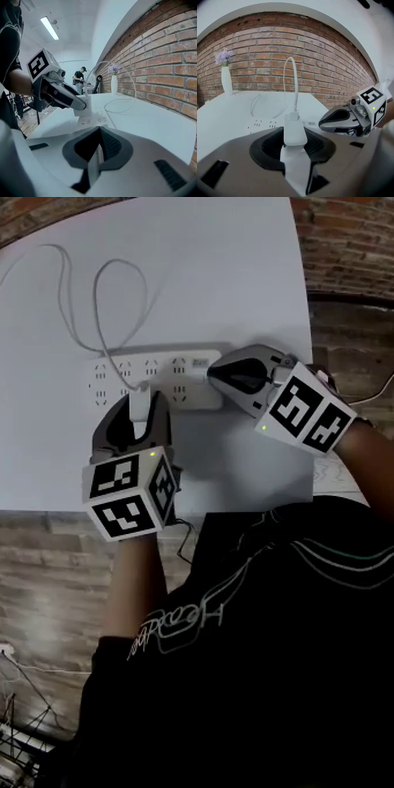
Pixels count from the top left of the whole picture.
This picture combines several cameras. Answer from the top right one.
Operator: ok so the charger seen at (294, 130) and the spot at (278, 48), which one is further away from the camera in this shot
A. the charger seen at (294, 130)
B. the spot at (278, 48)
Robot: B
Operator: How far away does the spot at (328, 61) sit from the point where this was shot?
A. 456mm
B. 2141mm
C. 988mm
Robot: A
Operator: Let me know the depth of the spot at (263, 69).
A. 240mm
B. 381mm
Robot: B
